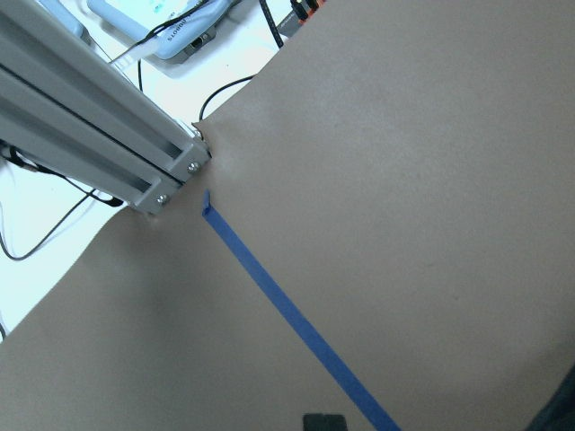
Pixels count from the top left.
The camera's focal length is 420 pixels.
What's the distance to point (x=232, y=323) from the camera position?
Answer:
26.7 centimeters
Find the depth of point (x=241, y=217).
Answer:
29.0 centimeters
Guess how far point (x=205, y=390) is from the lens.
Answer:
26.0 centimeters
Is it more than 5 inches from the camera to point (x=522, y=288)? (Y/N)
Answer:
Y
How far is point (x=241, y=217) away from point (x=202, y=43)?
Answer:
31.3 centimeters
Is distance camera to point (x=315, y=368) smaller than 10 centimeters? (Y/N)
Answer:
N
